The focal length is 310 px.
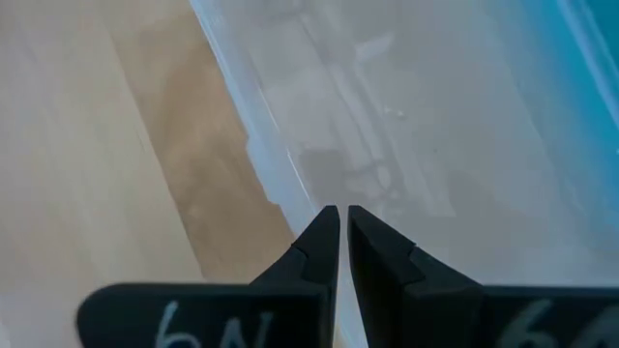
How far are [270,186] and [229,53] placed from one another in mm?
66

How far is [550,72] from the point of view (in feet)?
0.51

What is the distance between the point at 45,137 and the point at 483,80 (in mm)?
210

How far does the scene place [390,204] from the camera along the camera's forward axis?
0.494 feet

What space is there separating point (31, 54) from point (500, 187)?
232 mm

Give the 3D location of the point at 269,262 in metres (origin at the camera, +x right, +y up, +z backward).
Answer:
(-0.019, -0.042, -0.147)

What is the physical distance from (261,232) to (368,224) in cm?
6.9

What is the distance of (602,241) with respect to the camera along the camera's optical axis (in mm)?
155

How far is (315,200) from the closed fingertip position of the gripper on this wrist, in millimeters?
40

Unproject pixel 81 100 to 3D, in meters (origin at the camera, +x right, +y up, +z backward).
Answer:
(-0.106, 0.034, -0.145)

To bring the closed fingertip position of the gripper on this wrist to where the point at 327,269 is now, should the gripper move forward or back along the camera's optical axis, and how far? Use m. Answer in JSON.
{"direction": "back", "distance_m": 0.043}

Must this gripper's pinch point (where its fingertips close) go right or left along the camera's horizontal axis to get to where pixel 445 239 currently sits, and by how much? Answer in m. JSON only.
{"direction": "right", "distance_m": 0.056}

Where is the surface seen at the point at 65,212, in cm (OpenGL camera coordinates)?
(-11.2, -1.8, -14.3)

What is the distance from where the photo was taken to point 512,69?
0.509ft

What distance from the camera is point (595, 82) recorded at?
15.7cm

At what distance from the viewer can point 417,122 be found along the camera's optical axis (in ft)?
0.50

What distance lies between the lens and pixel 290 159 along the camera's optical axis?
14.8cm

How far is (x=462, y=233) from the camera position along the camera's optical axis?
15.2 cm

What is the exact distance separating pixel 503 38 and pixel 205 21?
14.7 cm

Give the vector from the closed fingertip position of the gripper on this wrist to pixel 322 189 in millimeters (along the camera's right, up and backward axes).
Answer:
(-4, 11, -40)

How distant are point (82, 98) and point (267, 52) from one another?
8.9cm

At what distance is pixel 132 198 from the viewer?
5.69 inches
